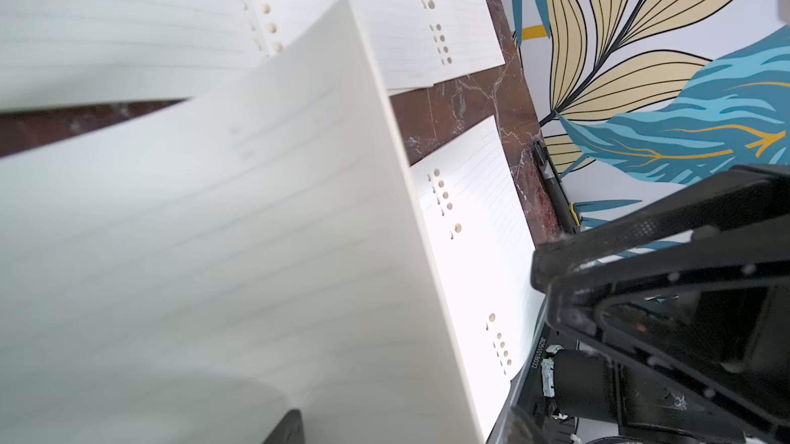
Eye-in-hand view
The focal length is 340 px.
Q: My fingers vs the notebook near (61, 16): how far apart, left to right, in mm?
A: Taken left-right from the claw, the notebook near (61, 16) is located 120 mm left.
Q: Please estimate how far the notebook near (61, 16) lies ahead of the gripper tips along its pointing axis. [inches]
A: Along the gripper's pointing direction, the notebook near (61, 16) lies ahead of the fingertips by 3.0 in.
